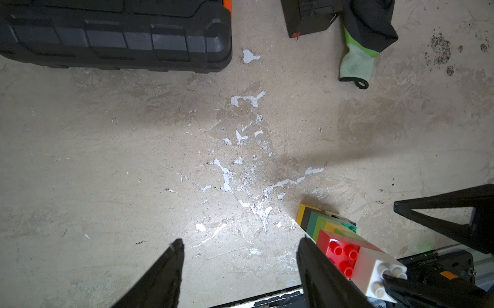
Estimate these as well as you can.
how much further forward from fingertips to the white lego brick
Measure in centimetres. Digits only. 3.0
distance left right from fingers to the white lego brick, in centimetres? 11.2 right
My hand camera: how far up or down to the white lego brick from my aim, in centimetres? 6.1 down
